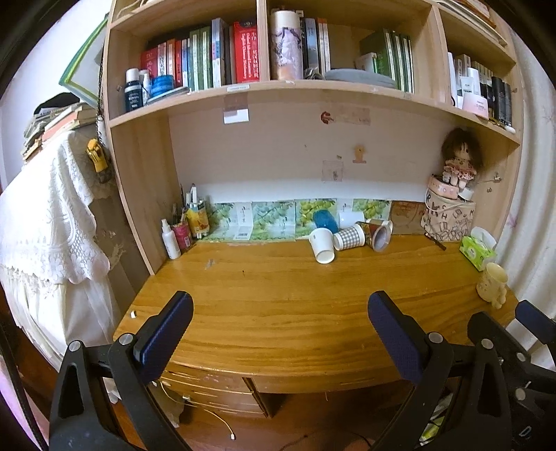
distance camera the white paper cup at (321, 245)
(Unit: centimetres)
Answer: ~56.4 centimetres.
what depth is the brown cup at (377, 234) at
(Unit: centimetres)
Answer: ~61.0 centimetres.
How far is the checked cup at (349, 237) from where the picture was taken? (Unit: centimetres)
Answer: ~59.6 centimetres.
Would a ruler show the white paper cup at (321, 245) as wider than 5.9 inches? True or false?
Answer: False.
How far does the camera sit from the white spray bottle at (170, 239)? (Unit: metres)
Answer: ~0.593 metres.
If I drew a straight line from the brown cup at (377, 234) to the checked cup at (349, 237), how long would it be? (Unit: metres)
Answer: ~0.100 metres.
